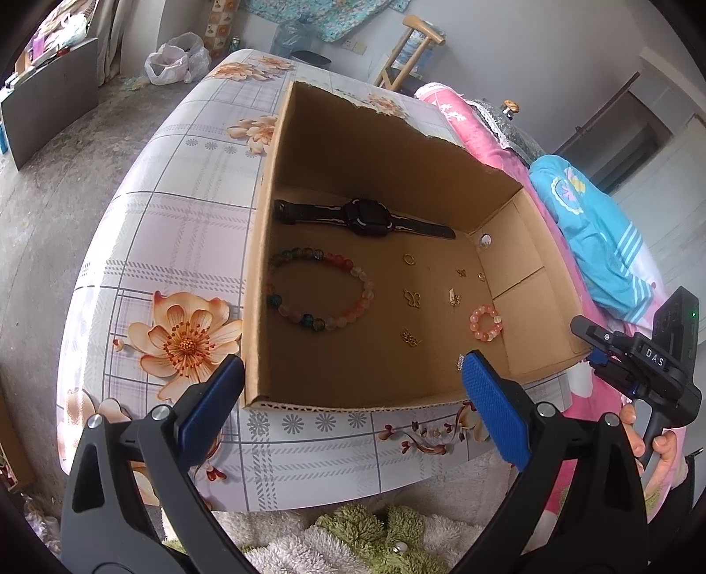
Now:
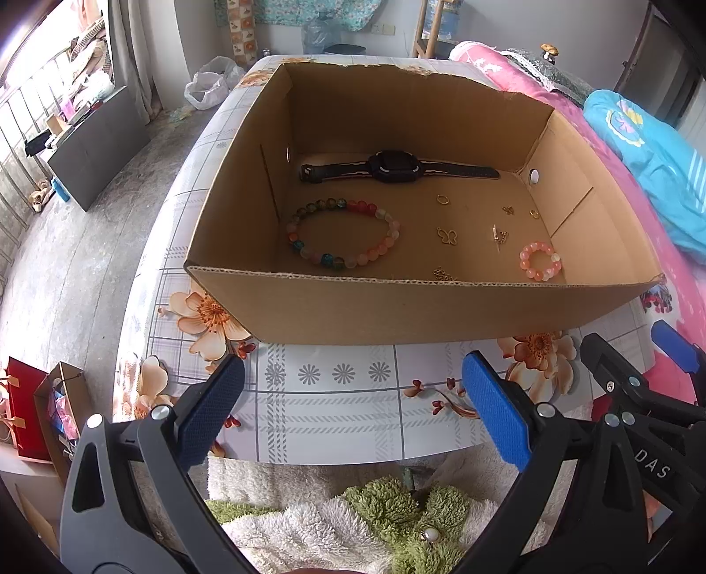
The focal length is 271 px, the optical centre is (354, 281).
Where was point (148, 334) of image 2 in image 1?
[103, 370]
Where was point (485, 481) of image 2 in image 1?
[427, 502]
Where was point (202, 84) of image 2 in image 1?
[164, 58]
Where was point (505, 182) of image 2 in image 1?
[459, 242]
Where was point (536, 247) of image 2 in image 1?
[483, 310]
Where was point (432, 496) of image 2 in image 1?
[391, 515]
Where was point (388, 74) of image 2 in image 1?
[394, 126]
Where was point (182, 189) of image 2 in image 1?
[142, 186]
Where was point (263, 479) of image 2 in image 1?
[241, 519]
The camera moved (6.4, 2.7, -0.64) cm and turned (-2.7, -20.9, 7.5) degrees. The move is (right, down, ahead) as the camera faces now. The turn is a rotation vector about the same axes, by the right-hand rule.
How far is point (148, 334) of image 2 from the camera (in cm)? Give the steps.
In image 1: (103, 370)
Lens distortion: too large to triangulate
Estimated depth ≈ 17.5 cm
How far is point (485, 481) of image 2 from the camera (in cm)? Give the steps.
In image 1: (427, 502)
Lens distortion: too large to triangulate
Estimated depth ≈ 20.8 cm
